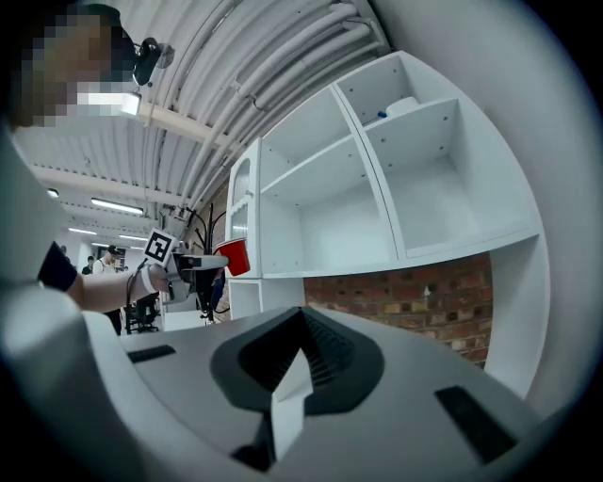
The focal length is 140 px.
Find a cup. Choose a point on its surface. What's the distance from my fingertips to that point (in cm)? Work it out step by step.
Where the fingertips would meet: at (293, 305), depth ≈ 10.7 cm
Cup: at (236, 256), depth ≈ 30.6 cm
Forward = object depth − fingertip depth = 30.6 − 10.7 = 19.9 cm
Right of the fingertips ≈ -14.3 cm
Down from the fingertips ≈ -1.3 cm
Distance = √(forward² + right² + down²) = √(19.9² + (-14.3)² + (-1.3)²) = 24.5 cm
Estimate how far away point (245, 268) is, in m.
0.32
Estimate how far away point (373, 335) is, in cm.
6.3
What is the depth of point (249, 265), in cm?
33.2
